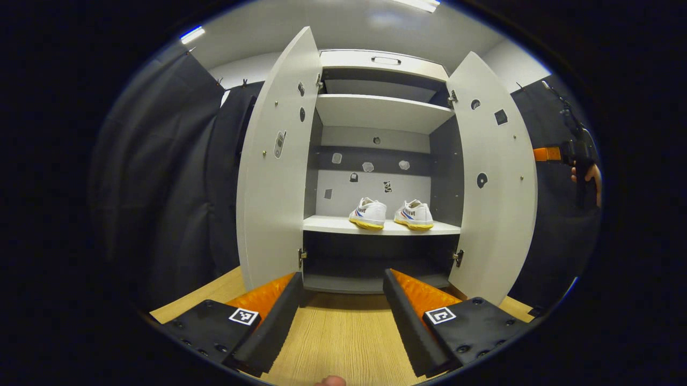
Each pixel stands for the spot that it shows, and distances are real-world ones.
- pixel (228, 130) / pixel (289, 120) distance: 92 cm
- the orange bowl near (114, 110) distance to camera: Orange bowl not found
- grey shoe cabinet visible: Yep
